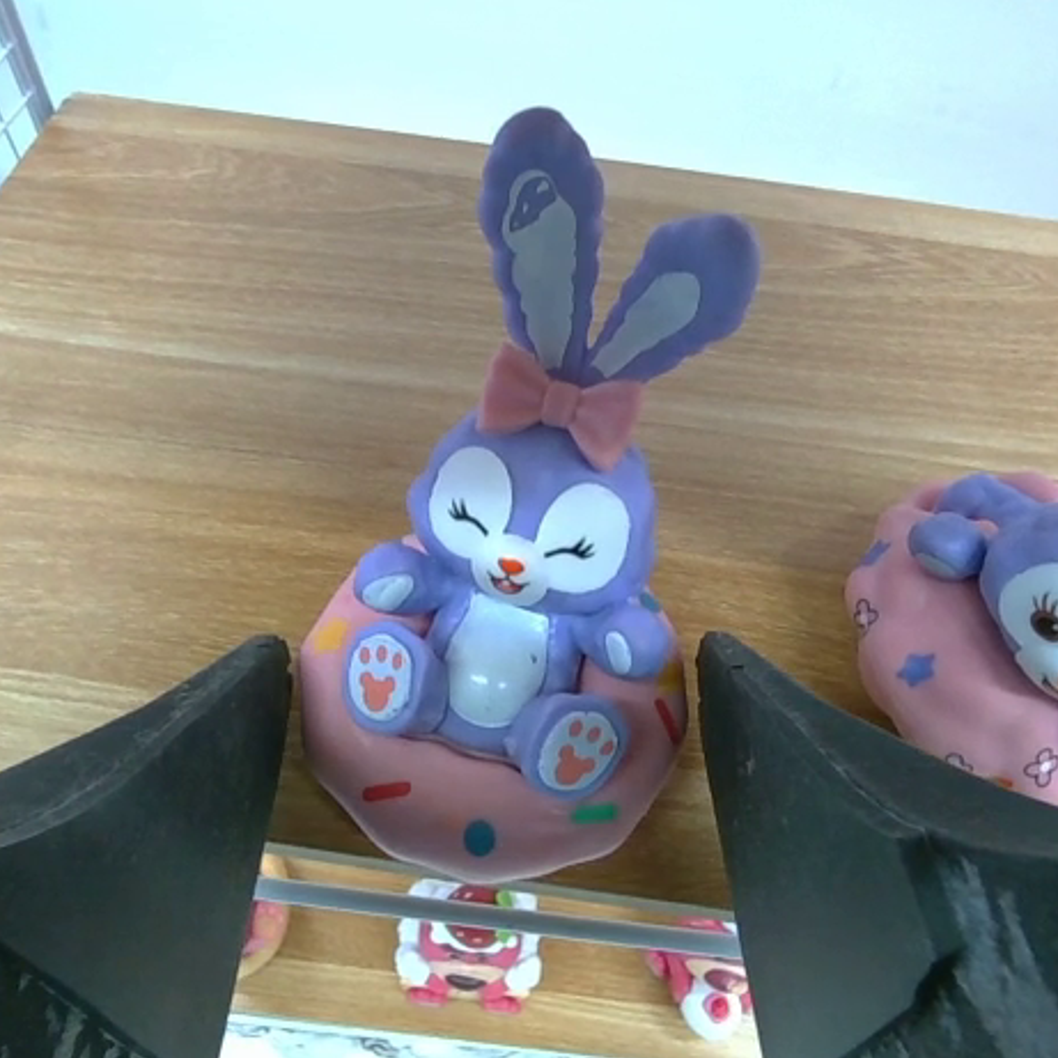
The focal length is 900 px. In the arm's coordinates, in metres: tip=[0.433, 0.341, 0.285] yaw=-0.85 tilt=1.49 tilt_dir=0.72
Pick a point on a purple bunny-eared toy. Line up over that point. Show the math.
Purple bunny-eared toy: pixel (533, 499)
Spot straight below the gripper: (490, 658)
Error right in the image ≈ 0.005 m
Error up in the image ≈ 0.006 m
Image right, in the arm's axes = (cos(yaw), sin(yaw)) = (cos(-0.85), sin(-0.85)) = (0.660, -0.751)
Image up, in the arm's axes = (-sin(yaw), cos(yaw)) = (0.751, 0.660)
Move = error right × image right + error up × image up = 0.005 × (0.660, -0.751) + 0.006 × (0.751, 0.660) = (0.008, 0.000) m
New position = tip + move = (0.433, 0.341) + (0.008, 0.000) = (0.441, 0.341) m
Distance to move = √(0.008² + 0.000²) = 0.008 m
Lined up to begin with (within 0.02 m)? 0.008 < 0.02, so yes
